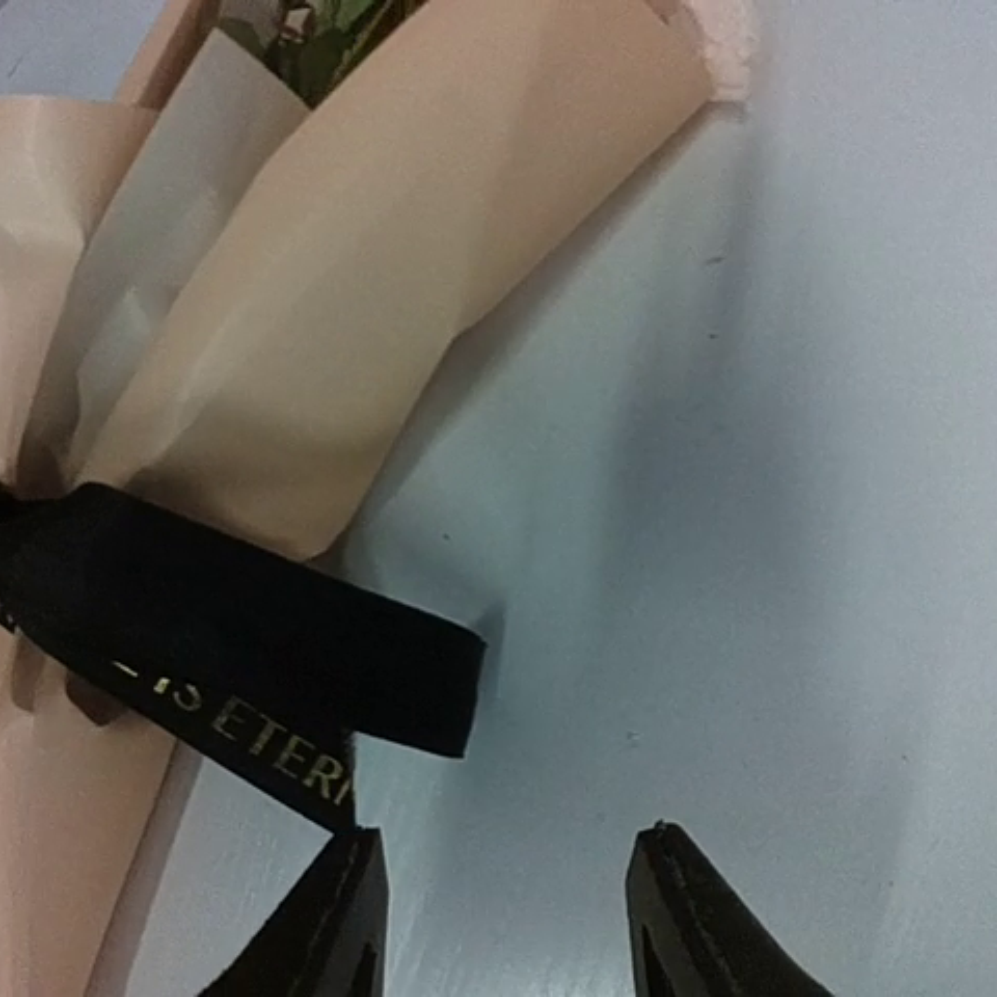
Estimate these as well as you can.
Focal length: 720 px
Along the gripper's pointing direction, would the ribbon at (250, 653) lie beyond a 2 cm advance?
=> yes
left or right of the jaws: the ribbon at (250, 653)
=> left
